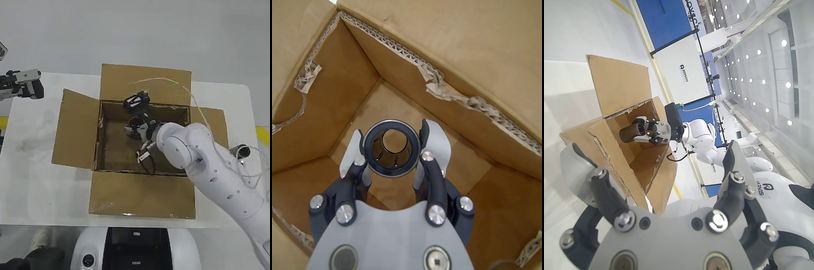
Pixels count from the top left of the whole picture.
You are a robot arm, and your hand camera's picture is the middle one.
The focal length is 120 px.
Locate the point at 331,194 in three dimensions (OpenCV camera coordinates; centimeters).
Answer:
(-4.8, 3.8, 7.3)

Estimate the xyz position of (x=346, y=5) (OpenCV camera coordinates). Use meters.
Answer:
(-0.055, -0.119, 0.093)

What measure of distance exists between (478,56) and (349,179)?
0.399 ft

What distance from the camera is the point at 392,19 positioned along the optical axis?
8.9 centimetres

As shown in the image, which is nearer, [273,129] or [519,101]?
[519,101]

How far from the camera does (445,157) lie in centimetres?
9.0

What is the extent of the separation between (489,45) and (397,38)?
7.0cm

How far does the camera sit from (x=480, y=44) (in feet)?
0.266

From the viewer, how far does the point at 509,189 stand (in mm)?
178

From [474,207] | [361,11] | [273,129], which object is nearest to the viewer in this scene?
[361,11]

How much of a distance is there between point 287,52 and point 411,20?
11.8 centimetres

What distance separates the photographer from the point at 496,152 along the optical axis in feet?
0.594

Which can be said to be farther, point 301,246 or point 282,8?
point 301,246

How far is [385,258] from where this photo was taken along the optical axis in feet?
0.152

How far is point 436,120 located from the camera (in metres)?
0.247

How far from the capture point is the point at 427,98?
0.548 feet

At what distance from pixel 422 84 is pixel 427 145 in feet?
0.236

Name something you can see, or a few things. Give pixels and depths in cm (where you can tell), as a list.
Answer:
- dark hollow cylinder (391, 151)
- bare box floor (401, 99): 24.8 cm
